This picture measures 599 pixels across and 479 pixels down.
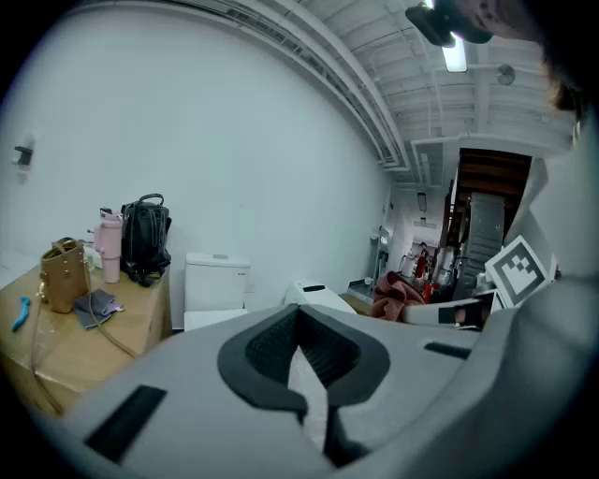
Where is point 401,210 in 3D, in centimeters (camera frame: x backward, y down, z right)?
(-377.7, -84.2, 319.2)

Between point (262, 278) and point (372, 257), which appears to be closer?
point (262, 278)

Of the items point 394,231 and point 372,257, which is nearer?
point 372,257

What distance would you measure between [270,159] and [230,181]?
1.154 ft

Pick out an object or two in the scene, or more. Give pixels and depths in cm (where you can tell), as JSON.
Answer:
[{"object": "square tank", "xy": [216, 280], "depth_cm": 68.7}, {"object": "tan handbag", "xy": [61, 276]}, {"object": "black bag", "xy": [144, 238]}, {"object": "pink bottle", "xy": [110, 246]}]

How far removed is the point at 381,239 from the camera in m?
2.251

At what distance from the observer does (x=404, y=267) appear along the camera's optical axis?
494.7 centimetres

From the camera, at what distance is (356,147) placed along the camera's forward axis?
166.3 centimetres

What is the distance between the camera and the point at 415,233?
4.593 m

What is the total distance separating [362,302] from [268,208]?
1.886 m

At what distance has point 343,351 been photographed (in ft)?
0.205

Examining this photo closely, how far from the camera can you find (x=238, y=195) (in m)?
0.880

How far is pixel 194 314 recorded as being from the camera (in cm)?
57.2

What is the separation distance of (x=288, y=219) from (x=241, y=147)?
0.654 metres

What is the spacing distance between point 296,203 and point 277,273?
632 mm

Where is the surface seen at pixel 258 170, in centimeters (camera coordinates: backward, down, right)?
(-93.3, -48.2, -28.6)

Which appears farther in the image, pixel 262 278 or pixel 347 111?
pixel 347 111

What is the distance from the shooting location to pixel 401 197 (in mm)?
3458
